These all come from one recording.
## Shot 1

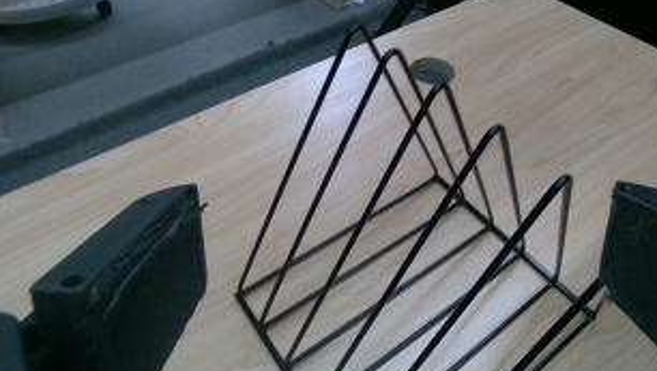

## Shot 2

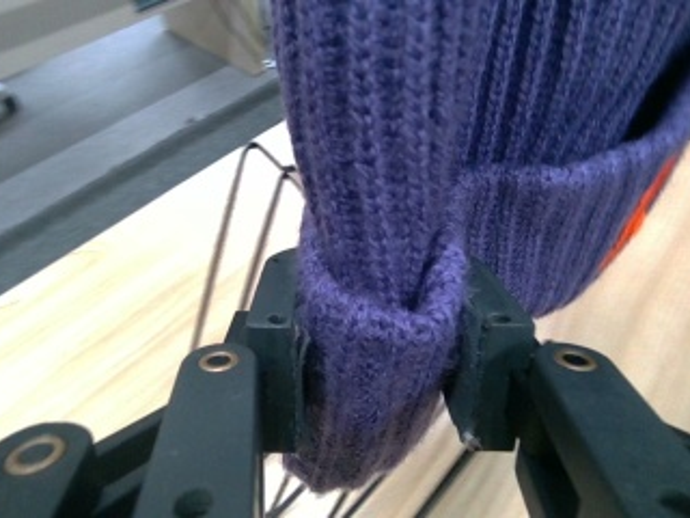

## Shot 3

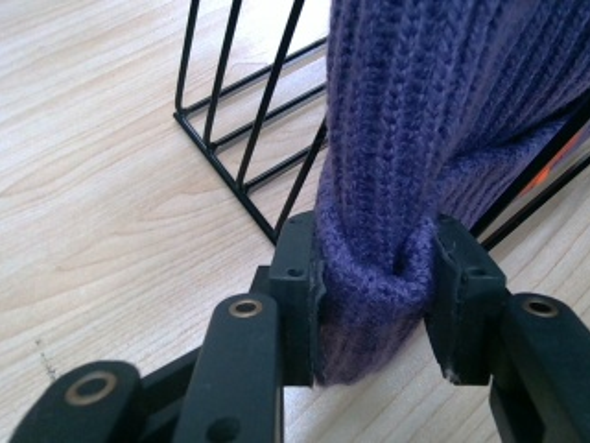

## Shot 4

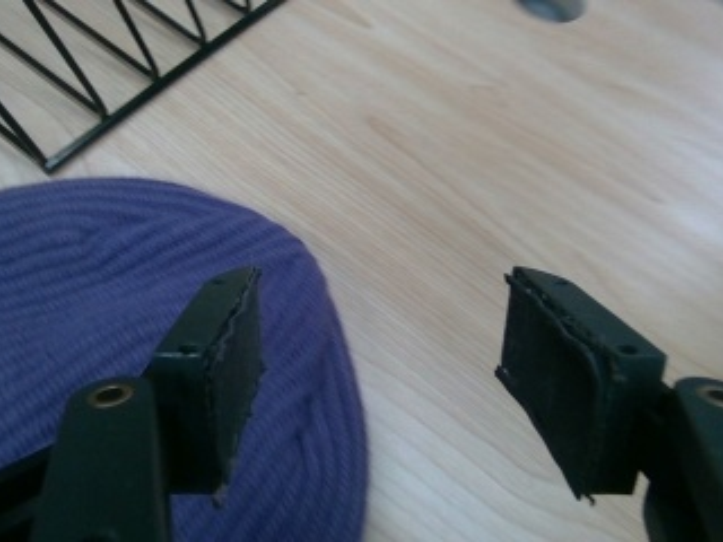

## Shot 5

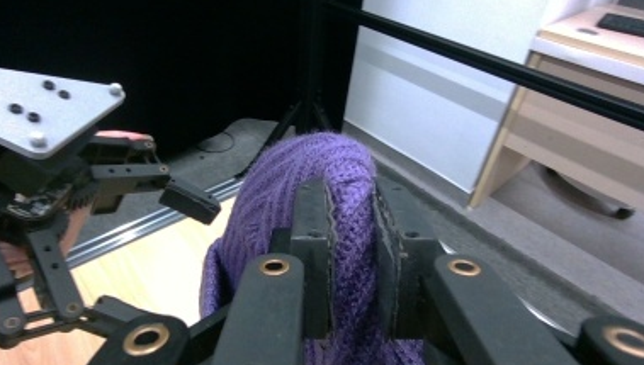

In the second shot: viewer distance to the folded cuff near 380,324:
7.5 centimetres
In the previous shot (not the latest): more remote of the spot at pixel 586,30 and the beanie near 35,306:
the spot at pixel 586,30
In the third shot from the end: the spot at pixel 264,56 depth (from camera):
24.8 centimetres
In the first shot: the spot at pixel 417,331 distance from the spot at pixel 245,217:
15.7 centimetres
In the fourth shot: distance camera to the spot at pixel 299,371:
17.9 centimetres
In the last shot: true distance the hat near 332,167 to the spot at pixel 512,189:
178.4 centimetres
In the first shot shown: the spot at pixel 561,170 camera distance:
40.0 centimetres
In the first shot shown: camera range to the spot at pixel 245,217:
37.3 centimetres
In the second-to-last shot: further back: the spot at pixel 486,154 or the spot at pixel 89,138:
the spot at pixel 486,154
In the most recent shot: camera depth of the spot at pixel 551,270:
132.7 centimetres
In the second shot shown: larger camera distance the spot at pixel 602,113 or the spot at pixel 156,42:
the spot at pixel 156,42
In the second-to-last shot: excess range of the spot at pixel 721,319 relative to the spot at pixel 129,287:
4.8 centimetres
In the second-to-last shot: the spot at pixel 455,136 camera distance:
24.3 centimetres
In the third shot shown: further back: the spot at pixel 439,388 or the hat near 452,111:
the spot at pixel 439,388
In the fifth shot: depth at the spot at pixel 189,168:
165.4 centimetres
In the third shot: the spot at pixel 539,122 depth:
9.7 centimetres
